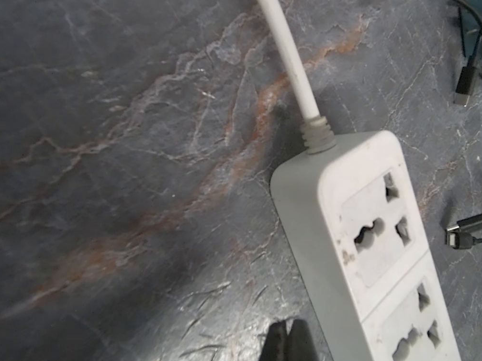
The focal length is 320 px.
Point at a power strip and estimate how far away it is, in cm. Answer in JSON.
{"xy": [343, 197], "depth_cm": 11.5}
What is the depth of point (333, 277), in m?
0.119
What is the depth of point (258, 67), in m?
0.129
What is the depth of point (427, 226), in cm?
19.0
